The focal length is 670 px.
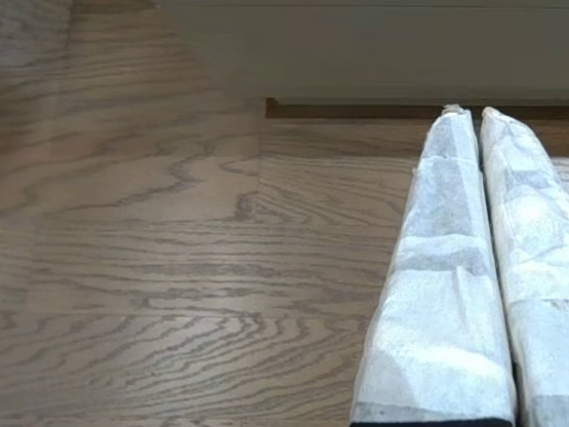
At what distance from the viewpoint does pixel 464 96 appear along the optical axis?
89.0cm

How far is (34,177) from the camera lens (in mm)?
1061

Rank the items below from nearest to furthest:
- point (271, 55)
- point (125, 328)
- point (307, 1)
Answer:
point (307, 1) < point (271, 55) < point (125, 328)

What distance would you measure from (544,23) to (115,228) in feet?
2.181

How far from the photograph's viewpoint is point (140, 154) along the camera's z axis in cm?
104.0

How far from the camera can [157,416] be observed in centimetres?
96.2

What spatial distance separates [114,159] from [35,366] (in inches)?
11.90

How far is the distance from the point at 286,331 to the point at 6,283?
0.401m

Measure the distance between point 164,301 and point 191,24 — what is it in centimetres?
42.1

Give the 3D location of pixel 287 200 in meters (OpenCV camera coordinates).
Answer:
(0.008, -0.020, 0.986)

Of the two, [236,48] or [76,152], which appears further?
[76,152]

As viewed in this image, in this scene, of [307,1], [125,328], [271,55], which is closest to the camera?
[307,1]

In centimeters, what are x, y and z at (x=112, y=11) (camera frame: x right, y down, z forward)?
(-26.4, -31.8, 109.6)

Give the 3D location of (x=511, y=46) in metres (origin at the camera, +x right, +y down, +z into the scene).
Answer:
(0.256, -0.190, 0.717)

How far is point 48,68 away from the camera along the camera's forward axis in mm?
1094

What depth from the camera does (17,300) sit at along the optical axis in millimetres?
1027

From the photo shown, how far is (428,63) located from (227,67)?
24.8 cm

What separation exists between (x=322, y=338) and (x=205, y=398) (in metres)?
0.174

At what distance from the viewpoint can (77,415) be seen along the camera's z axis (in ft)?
3.220

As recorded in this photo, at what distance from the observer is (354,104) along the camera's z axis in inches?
37.62

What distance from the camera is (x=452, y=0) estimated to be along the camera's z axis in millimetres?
617

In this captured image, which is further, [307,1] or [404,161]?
[404,161]
